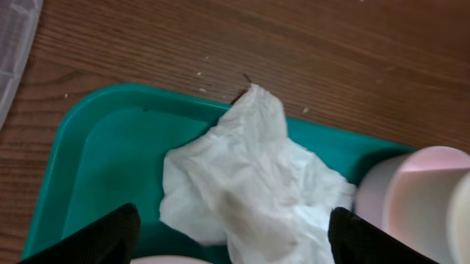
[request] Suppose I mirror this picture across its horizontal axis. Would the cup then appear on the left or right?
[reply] right
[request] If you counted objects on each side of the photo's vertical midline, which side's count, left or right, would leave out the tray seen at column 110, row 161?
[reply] right
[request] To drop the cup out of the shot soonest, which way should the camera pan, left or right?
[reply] left
